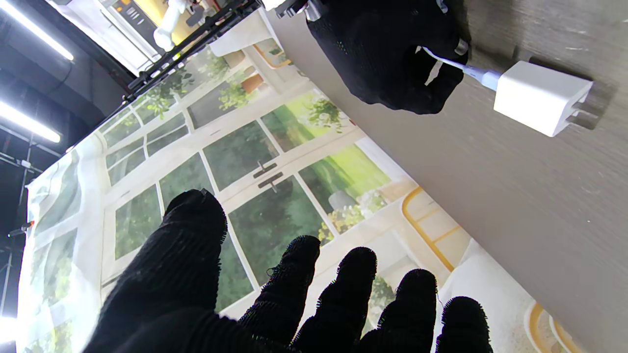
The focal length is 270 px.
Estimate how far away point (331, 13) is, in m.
0.200
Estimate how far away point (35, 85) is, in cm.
288.9
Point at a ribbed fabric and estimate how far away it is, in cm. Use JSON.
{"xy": [369, 32], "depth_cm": 19.9}
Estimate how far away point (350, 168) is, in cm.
66.2
